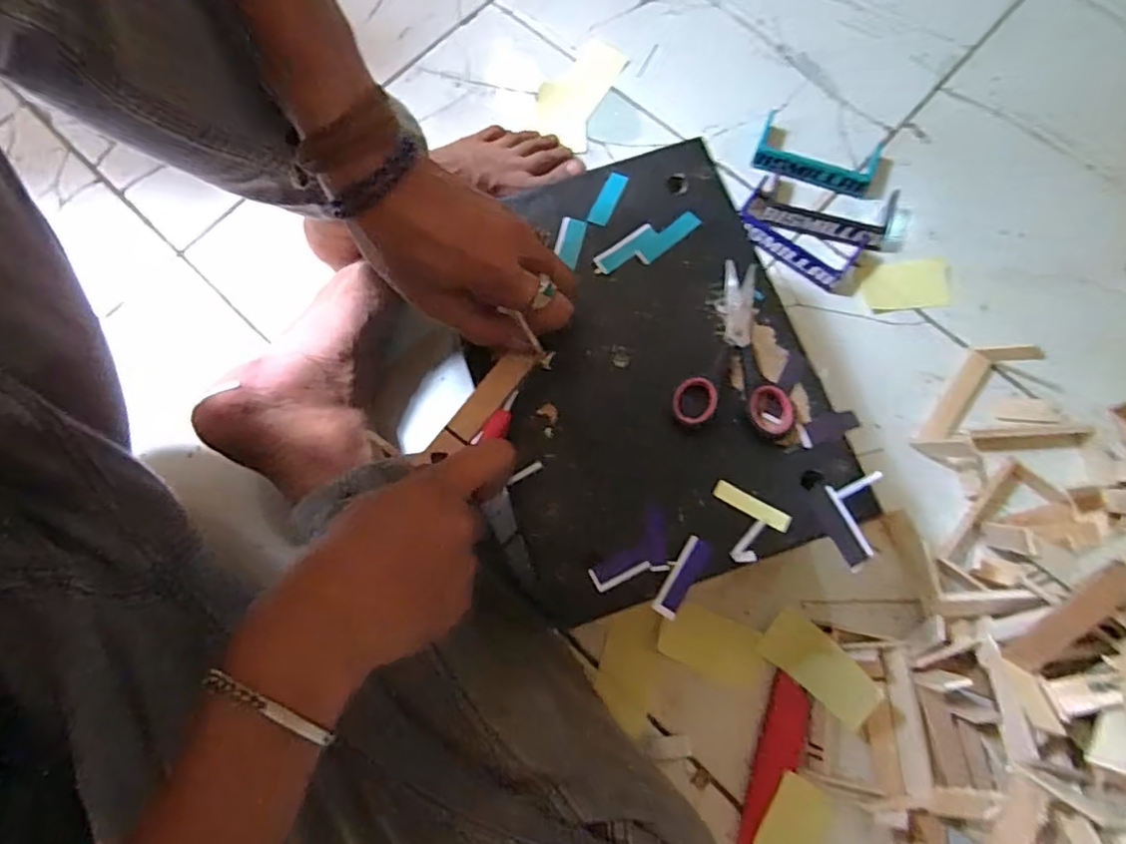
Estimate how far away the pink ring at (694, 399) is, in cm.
38.1
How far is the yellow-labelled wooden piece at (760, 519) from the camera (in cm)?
35.8
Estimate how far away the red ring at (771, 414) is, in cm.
38.0
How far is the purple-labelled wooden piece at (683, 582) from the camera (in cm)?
35.9
